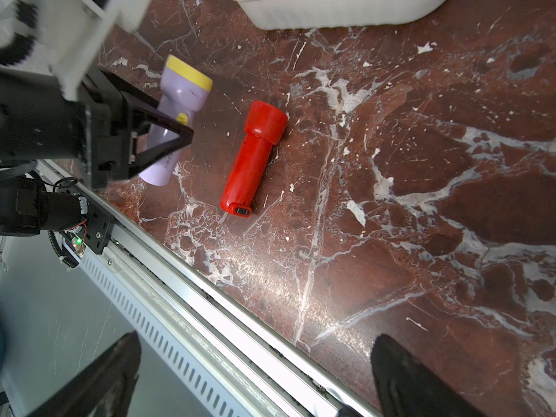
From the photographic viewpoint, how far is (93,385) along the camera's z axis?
6.3 centimetres

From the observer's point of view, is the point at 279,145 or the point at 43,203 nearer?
the point at 279,145

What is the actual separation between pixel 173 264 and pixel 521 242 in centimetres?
36.9

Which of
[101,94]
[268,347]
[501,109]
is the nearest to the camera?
[101,94]

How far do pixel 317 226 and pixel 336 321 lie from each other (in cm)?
9.2

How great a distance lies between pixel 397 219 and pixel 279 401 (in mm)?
220

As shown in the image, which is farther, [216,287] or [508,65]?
[216,287]

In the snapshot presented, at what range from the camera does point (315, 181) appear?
0.879 feet

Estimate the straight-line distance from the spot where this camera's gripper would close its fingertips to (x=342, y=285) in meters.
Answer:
0.17

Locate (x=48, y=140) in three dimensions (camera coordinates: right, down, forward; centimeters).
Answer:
(-16.2, -4.5, 14.9)

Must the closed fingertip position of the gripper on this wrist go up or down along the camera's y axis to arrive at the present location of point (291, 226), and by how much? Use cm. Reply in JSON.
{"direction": "up", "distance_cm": 3.2}

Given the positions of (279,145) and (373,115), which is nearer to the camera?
(373,115)

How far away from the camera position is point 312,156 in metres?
0.27

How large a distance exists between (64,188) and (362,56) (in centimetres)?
55.7

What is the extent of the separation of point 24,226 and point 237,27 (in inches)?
16.57

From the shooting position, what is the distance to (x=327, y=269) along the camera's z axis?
25.5 cm

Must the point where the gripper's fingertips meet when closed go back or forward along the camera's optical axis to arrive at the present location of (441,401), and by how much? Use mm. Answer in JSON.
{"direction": "back", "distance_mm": 28}

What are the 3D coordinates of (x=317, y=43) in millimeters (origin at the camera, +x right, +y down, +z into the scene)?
(44, -180, 281)

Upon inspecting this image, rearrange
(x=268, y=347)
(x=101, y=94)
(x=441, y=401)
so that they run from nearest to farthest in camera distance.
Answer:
(x=441, y=401), (x=101, y=94), (x=268, y=347)

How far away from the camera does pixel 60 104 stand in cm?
14.8

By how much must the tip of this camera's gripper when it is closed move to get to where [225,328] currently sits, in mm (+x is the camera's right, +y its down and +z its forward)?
(-59, 91, 197)

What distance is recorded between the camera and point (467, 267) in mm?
216

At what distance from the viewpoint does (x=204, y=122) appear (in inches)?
13.11

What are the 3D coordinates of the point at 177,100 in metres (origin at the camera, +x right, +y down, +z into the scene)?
(-0.098, -0.098, 0.219)

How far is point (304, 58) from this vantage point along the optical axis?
28.5 cm

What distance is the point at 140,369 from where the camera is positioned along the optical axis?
33.3cm

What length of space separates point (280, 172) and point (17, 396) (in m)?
0.74
